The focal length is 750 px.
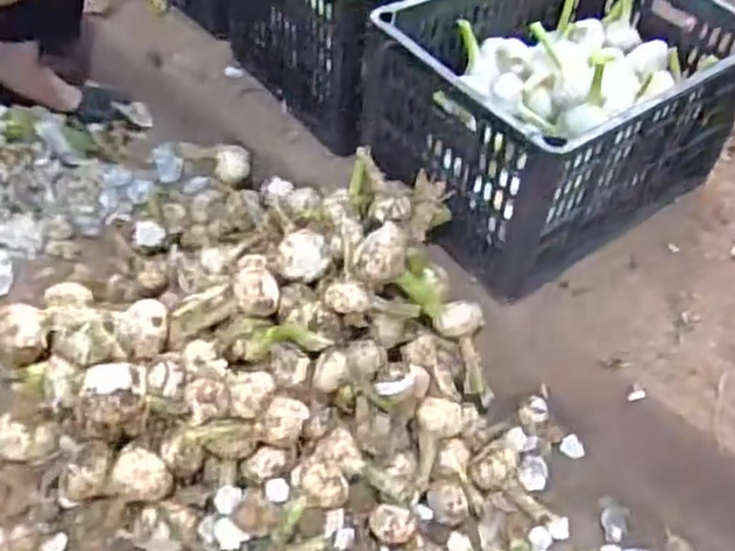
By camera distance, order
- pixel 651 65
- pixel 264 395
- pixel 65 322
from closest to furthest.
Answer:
1. pixel 264 395
2. pixel 65 322
3. pixel 651 65

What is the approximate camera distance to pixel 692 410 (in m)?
0.79

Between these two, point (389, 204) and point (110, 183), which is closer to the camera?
point (389, 204)

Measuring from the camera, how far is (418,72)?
2.713ft

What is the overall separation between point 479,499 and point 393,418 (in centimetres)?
13.1

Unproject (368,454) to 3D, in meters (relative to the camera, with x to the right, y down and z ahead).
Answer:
(0.003, 0.193, 0.806)

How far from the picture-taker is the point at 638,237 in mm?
944

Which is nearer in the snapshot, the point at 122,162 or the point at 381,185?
the point at 381,185

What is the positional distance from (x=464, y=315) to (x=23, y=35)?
2.483 ft

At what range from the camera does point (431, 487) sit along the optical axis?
2.663 ft

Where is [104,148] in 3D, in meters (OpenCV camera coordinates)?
(-0.392, -0.190, 1.172)

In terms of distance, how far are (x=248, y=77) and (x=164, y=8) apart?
219mm

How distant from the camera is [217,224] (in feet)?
3.28

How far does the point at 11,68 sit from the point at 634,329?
935 millimetres

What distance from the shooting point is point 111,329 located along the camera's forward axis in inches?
32.62

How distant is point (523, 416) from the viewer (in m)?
0.86

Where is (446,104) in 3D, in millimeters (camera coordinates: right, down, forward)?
(87, -185, 810)

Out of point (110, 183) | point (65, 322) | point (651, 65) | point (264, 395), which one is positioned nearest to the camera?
point (264, 395)

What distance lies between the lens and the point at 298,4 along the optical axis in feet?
3.14

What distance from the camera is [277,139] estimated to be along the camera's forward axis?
107.9 cm

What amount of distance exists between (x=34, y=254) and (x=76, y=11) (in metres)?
0.38

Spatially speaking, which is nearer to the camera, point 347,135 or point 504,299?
point 504,299

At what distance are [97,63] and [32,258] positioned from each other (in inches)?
14.14
